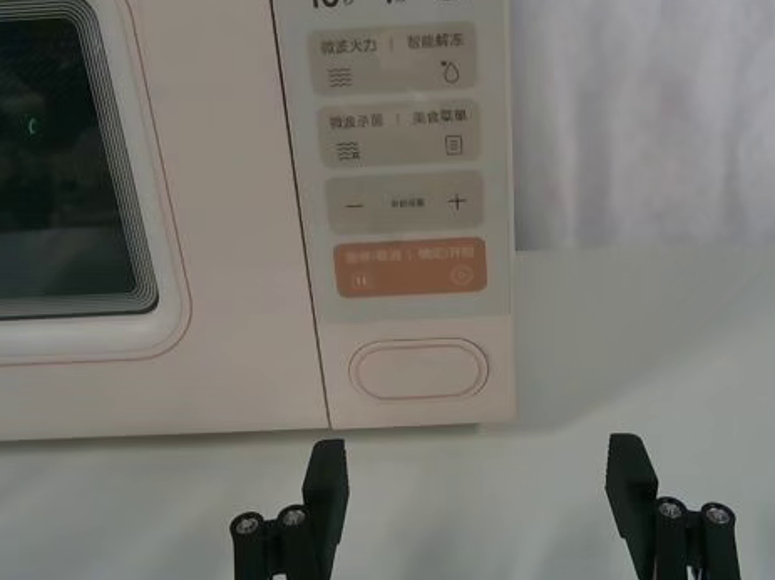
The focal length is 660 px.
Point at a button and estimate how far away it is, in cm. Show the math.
Pixel: (397, 368)
Endpoints: (350, 372), (486, 368)
Span in the image = sqrt((486 - 350)**2 + (372 - 368)**2) = 136 px
Real span ~ 5.6 cm
Distance = focal length * real span / span in the image = 660 * 5.6 / 136 = 27.2 cm
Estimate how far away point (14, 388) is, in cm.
27.8
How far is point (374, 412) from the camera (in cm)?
27.9
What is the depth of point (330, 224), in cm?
24.9
